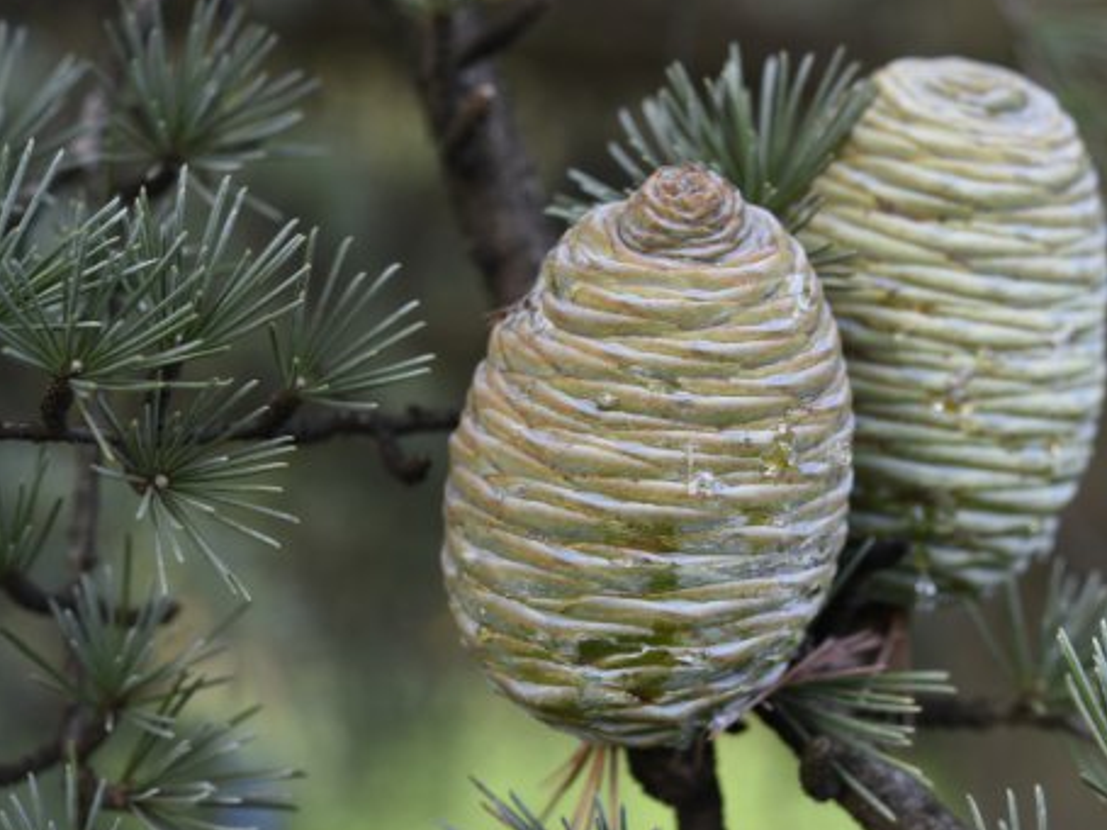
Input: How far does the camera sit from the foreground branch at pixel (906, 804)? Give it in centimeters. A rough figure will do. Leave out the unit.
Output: 39
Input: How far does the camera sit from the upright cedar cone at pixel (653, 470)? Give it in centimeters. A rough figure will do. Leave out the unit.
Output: 35
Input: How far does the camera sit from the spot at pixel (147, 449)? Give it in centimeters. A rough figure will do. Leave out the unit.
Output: 35
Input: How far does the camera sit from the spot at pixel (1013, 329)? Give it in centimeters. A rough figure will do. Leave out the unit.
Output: 40
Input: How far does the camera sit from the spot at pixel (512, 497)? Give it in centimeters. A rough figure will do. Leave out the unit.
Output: 35
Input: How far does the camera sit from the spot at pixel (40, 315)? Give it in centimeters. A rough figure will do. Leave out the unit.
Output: 34
